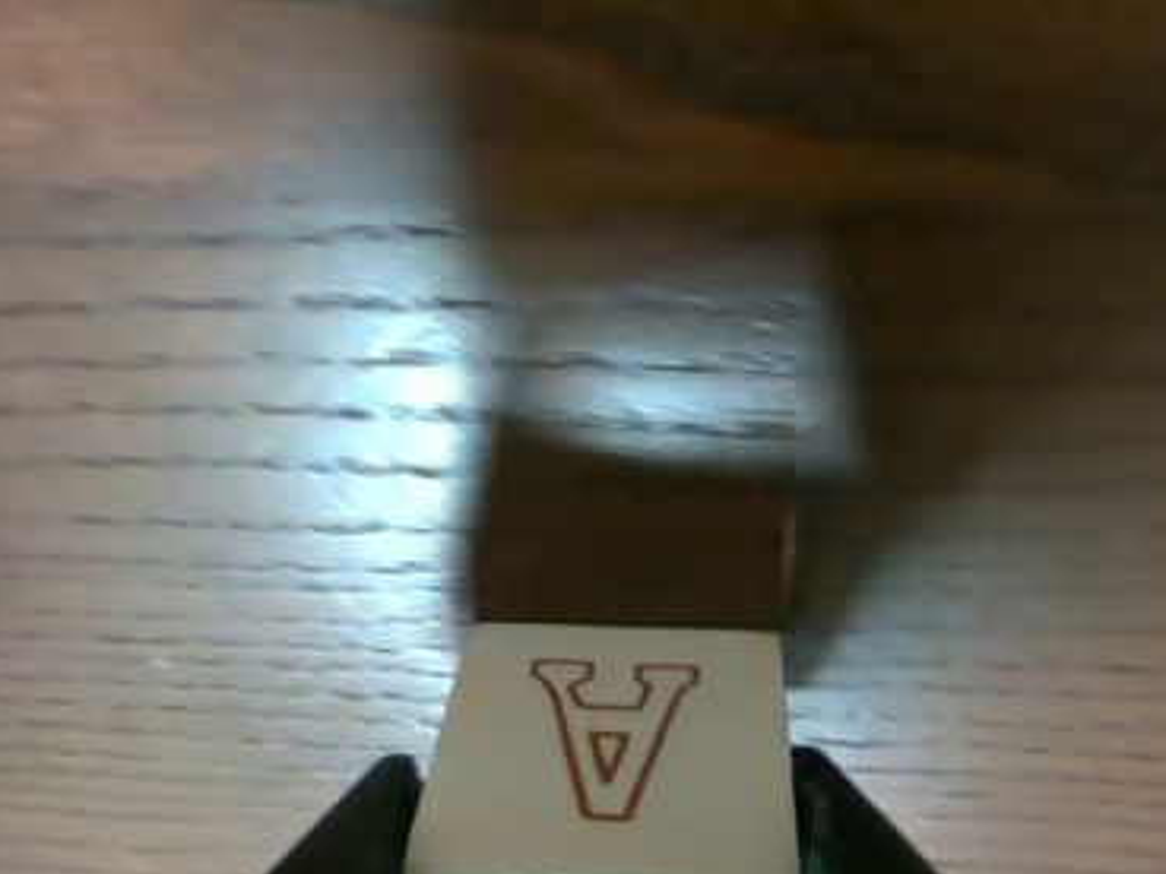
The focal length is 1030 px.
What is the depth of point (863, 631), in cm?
9.9
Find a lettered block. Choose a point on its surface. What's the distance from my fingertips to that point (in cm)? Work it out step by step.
Where the fingertips would meet: pixel (581, 838), depth ≈ 9.5 cm
Lettered block: pixel (603, 840), depth ≈ 8.0 cm
Ahead = object depth - fingertip depth = 8.0 - 9.5 = -1.5 cm
Right of the fingertips ≈ 0.2 cm
Down from the fingertips ≈ -0.5 cm
Straight-line distance = √(ahead² + right² + down²) = √((-1.5)² + 0.2² + (-0.5)²) = 1.6 cm
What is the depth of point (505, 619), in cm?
10.3
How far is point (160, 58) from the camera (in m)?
0.077
